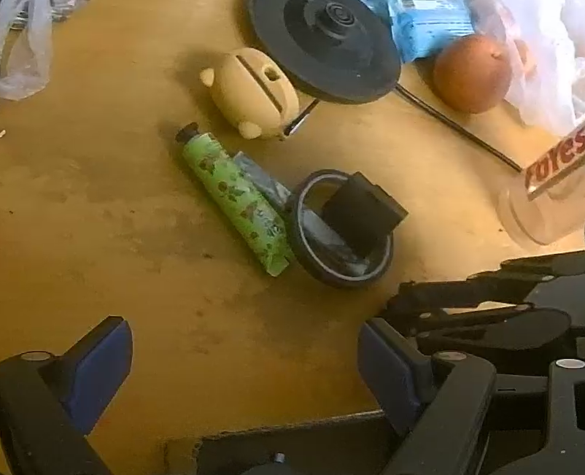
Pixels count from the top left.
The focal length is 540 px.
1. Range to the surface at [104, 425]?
Looks like 0.269 metres.
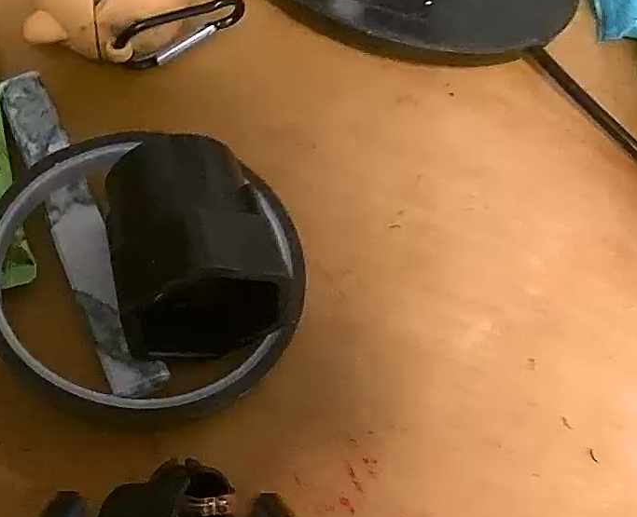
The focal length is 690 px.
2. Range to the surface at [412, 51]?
Looks like 0.248 metres.
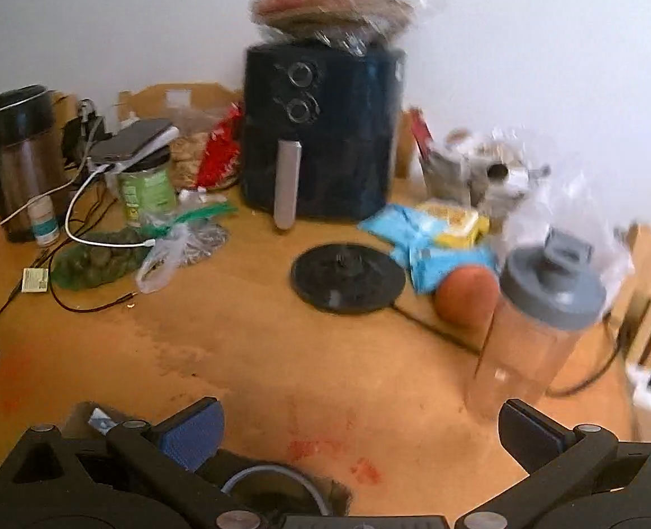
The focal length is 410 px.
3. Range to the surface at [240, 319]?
Looks like 0.502 metres.
